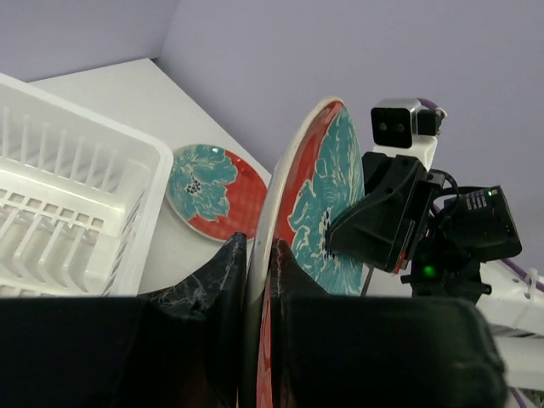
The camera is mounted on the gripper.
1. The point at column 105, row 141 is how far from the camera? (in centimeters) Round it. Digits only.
41
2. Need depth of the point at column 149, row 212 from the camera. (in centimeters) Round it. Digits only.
37
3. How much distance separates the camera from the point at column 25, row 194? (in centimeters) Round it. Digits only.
43
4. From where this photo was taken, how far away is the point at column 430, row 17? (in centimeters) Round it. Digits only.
52
